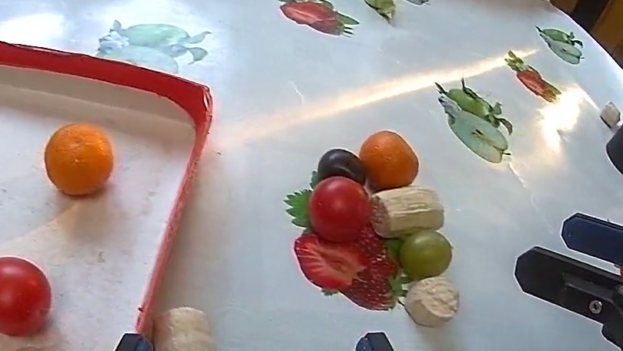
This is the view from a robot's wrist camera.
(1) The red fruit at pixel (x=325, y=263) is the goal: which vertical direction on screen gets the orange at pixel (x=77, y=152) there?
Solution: Down
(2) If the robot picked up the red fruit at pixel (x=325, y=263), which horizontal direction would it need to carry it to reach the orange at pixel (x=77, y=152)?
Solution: Left
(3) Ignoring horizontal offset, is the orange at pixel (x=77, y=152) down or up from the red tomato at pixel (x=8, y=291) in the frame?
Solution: Up
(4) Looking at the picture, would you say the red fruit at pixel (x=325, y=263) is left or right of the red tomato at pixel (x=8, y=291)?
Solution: Right
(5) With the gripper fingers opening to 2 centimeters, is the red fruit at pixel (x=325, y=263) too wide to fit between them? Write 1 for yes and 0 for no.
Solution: 1
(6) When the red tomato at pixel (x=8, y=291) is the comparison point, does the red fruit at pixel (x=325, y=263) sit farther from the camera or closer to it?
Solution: Farther
